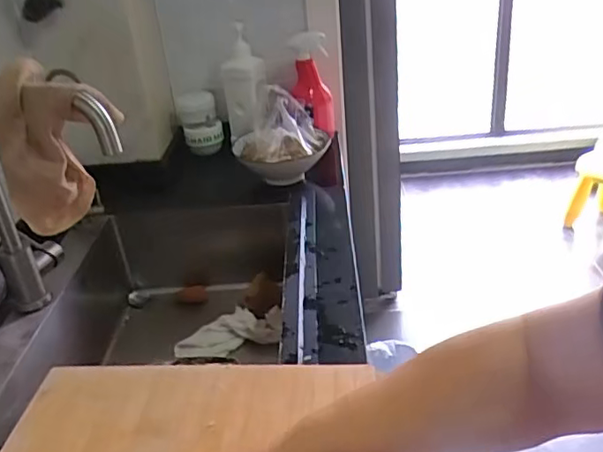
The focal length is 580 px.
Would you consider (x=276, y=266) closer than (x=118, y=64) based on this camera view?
No

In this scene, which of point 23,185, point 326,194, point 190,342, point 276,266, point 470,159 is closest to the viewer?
point 23,185

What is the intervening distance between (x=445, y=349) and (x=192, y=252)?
2.946 ft

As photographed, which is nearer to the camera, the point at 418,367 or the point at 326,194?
the point at 418,367

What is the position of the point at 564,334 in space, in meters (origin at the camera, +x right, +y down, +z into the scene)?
(0.169, 0.069, 0.375)

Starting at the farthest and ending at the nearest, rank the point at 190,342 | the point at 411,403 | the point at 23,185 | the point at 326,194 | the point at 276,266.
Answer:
the point at 276,266
the point at 326,194
the point at 190,342
the point at 23,185
the point at 411,403

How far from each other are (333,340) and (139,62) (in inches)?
26.83

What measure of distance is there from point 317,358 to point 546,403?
0.385m

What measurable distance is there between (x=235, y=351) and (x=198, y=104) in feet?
1.913

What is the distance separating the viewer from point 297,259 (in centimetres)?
90.3

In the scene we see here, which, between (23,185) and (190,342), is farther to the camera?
(190,342)

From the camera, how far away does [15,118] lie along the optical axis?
66.3 cm

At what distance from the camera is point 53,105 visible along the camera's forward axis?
665 mm

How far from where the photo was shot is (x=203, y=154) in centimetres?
128.5

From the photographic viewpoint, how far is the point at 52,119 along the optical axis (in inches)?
26.36

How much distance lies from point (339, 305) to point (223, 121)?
2.037ft

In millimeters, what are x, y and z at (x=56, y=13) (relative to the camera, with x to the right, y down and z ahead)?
(-438, -379, 1027)

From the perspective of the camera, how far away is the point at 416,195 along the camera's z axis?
2.565 metres

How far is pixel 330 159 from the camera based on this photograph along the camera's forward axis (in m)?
1.107

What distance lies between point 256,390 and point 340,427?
0.273 metres

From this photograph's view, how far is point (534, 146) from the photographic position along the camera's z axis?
2.461 meters

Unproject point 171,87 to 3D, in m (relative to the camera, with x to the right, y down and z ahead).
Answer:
(-0.278, -0.296, 1.237)

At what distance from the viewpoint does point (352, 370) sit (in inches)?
26.63
